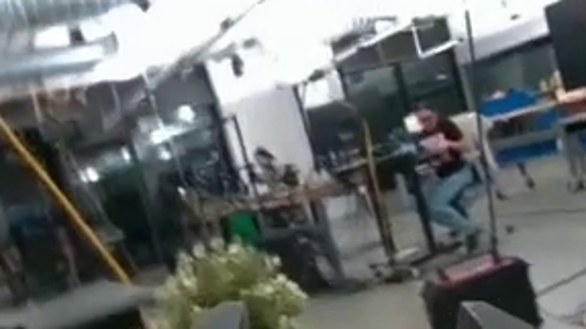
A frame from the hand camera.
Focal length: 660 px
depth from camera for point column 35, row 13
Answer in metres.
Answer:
4.702
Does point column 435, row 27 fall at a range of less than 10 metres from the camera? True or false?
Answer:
True
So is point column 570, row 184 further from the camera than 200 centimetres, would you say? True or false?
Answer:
True
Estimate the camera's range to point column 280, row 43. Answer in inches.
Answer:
210.4
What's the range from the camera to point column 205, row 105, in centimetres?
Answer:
529.6
